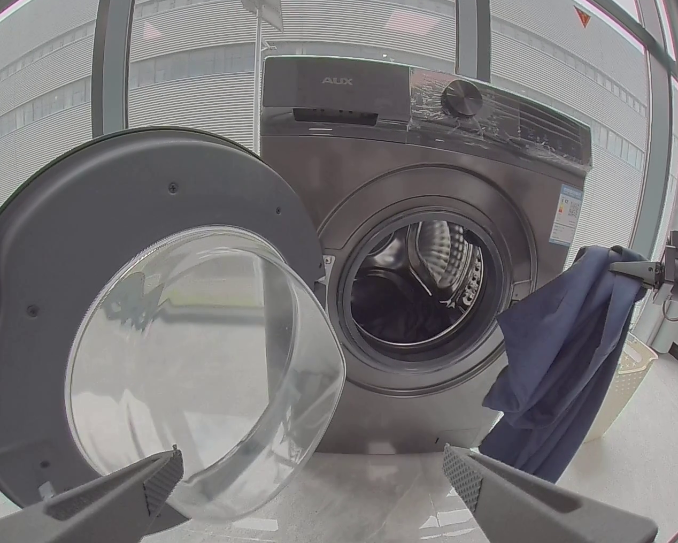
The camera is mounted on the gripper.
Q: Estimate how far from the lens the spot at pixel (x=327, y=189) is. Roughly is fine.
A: About 17 in.
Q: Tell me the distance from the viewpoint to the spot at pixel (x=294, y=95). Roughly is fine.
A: About 14 in.
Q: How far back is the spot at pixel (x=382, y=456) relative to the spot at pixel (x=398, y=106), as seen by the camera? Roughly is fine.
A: About 10 in.
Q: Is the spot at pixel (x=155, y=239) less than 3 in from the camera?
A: No.
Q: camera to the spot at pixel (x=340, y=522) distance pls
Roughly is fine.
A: About 18 in.
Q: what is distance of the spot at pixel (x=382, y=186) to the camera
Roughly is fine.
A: About 17 in.
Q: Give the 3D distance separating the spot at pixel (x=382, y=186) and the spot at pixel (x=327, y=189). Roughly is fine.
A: About 3 in.
